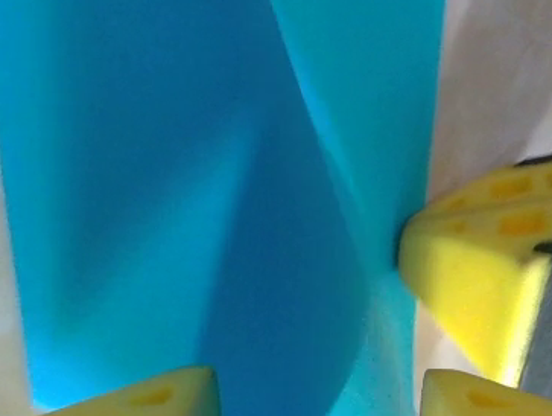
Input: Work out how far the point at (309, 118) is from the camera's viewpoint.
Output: Approx. 0.116 meters.
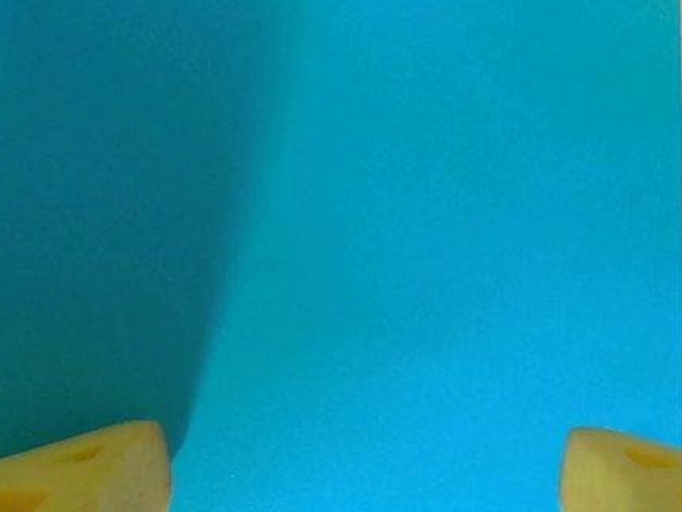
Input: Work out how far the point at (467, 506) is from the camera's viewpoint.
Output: Approx. 0.138 meters.
